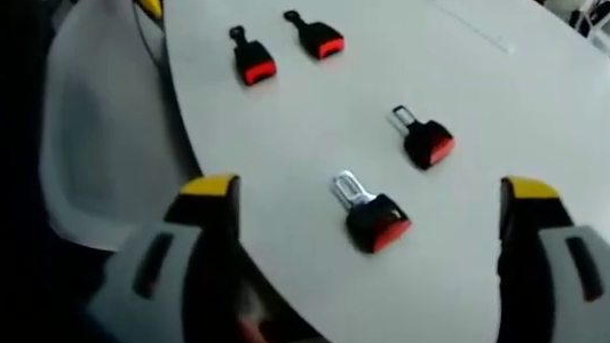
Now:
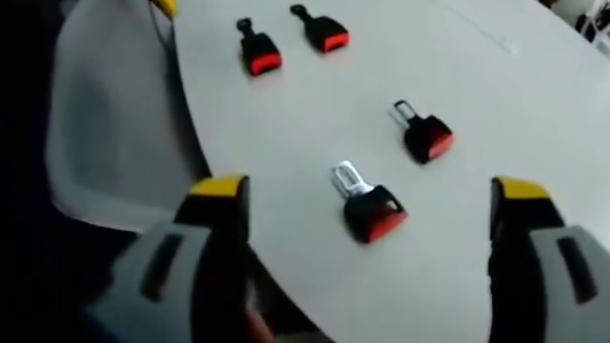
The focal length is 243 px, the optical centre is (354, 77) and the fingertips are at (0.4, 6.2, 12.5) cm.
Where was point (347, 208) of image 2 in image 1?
[349, 219]
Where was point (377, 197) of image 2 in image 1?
[379, 206]
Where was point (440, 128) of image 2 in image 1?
[440, 133]
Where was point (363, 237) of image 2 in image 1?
[367, 247]
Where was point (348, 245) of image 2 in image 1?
[351, 255]
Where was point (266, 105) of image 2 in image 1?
[261, 115]
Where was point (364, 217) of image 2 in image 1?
[367, 227]
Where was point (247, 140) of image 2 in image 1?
[243, 150]
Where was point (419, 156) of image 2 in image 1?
[420, 162]
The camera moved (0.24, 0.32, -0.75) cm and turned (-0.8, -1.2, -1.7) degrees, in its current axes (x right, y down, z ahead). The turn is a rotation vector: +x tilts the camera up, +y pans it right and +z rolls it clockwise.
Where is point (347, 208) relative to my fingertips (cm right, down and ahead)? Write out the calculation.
Match in image 1: (349, 219)
Lens distortion: too large to triangulate
Depth ~ 21.3 cm
Right of the camera ~ -0.7 cm
Down from the camera ~ 12.9 cm
From the fingertips = (right, down, depth) - fingertips = (-0.7, 12.9, 21.3) - (0.4, 6.2, 12.5) = (-1.1, 6.7, 8.8) cm
Would the fingertips close on that exact spot? no
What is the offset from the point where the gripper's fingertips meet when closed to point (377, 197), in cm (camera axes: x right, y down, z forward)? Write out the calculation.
Match in image 1: (379, 206)
Lens distortion: too large to triangulate
Depth ~ 21.4 cm
Right of the camera ~ 2.2 cm
Down from the camera ~ 11.7 cm
From the fingertips = (right, down, depth) - fingertips = (2.2, 11.7, 21.4) - (0.4, 6.2, 12.5) = (1.8, 5.5, 8.9) cm
Would the fingertips close on that exact spot? no
